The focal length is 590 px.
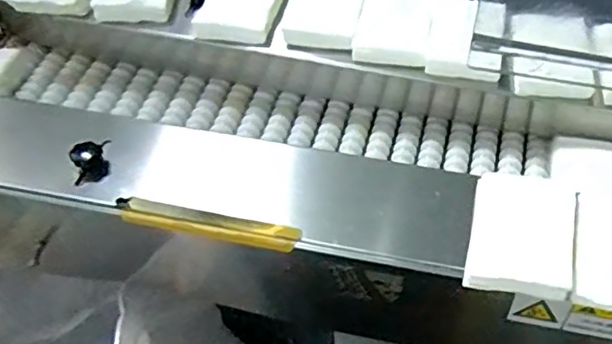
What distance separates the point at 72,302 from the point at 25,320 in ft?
0.206

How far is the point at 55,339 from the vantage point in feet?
3.126

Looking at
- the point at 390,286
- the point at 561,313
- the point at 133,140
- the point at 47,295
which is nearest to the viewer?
the point at 561,313

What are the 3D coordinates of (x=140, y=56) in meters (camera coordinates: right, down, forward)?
(-0.171, -0.123, 0.683)

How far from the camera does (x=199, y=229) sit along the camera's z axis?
480mm

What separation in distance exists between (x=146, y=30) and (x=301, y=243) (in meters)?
0.314

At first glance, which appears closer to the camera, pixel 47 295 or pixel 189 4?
pixel 189 4

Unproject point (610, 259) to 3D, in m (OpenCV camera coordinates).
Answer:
(0.223, 0.064, 0.401)

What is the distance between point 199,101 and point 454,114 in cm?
26.9

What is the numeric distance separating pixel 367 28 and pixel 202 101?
195mm

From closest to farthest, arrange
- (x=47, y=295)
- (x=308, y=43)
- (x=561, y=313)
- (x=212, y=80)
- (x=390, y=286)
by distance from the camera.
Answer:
(x=561, y=313) → (x=390, y=286) → (x=308, y=43) → (x=212, y=80) → (x=47, y=295)

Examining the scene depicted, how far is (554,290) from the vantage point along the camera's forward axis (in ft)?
1.305

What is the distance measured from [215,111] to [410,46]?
0.715 ft

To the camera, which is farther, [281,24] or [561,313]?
[281,24]

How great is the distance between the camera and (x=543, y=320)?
438 mm

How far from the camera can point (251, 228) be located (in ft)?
1.542

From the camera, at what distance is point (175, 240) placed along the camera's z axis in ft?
2.082

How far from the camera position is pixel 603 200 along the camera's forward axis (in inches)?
17.56

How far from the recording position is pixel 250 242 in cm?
47.5

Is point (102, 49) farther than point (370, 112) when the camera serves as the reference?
Yes

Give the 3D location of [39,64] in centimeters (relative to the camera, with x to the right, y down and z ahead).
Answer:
(-27.8, -11.4, 70.3)

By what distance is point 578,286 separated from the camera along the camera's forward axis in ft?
1.283

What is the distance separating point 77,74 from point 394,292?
435 millimetres
